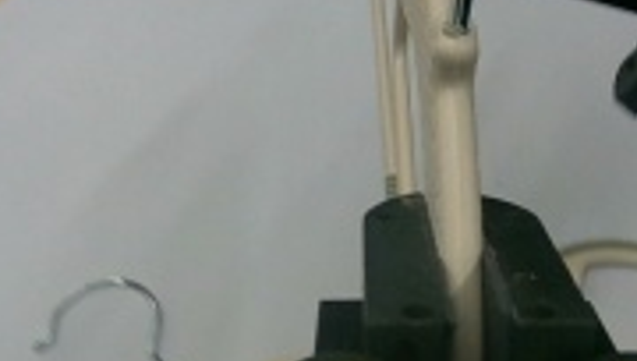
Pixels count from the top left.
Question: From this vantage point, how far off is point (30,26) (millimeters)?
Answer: Depth: 474 millimeters.

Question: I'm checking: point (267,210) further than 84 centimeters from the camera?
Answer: No

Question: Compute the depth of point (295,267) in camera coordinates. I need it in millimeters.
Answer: About 359 millimeters.

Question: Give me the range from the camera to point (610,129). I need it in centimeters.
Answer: 41.7 centimeters, roughly.

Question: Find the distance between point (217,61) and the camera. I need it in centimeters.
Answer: 45.5 centimeters from the camera.

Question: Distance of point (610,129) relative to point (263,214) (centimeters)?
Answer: Looks like 19.8 centimeters.

